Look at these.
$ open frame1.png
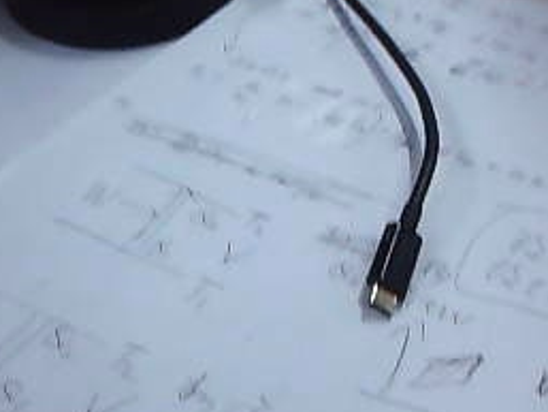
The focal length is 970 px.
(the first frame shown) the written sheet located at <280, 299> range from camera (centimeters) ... 27.7
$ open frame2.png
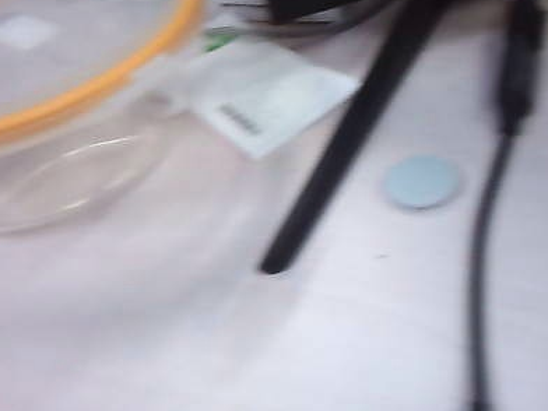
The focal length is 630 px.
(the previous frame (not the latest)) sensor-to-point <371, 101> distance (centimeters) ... 34.3
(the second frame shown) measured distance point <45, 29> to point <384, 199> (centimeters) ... 18.3
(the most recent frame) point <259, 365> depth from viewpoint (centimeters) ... 23.2
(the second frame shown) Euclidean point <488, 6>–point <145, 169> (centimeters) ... 22.3
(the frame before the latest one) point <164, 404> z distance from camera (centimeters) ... 25.3
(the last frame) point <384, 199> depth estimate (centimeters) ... 27.8
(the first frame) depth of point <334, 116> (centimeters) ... 33.8
